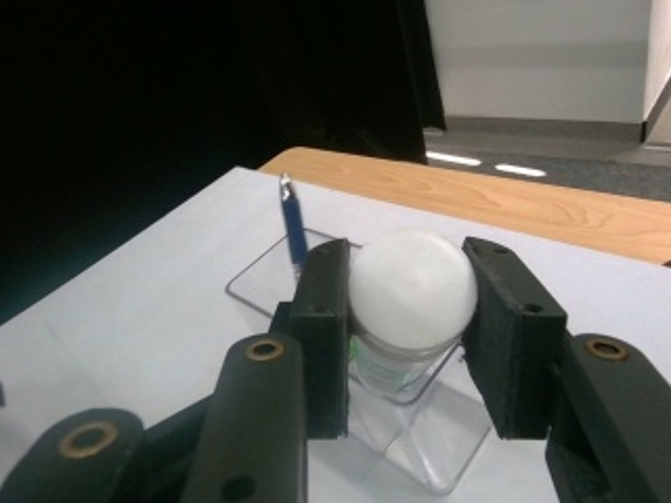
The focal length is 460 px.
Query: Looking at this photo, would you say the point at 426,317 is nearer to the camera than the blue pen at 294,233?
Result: yes
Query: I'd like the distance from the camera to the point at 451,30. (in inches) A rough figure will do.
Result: About 65 inches.
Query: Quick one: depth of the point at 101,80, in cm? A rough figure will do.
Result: 102 centimetres or so.
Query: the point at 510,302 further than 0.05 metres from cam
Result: yes
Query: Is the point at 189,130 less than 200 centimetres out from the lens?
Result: yes
